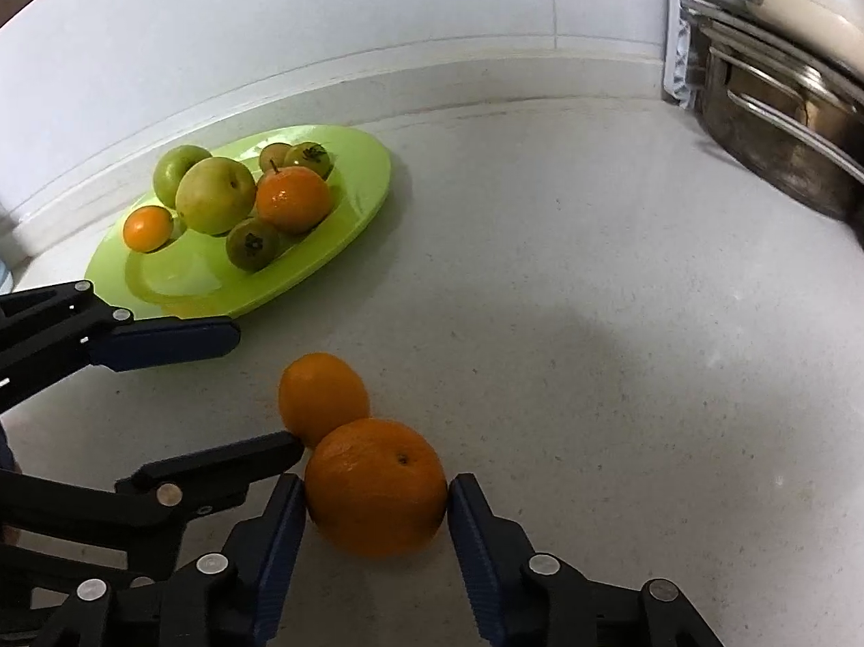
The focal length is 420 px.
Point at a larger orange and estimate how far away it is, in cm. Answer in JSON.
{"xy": [374, 479], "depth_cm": 10.4}
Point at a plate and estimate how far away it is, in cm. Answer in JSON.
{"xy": [188, 279], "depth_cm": 23.0}
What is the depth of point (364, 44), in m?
0.274
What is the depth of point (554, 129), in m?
0.270
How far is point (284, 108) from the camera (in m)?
0.301
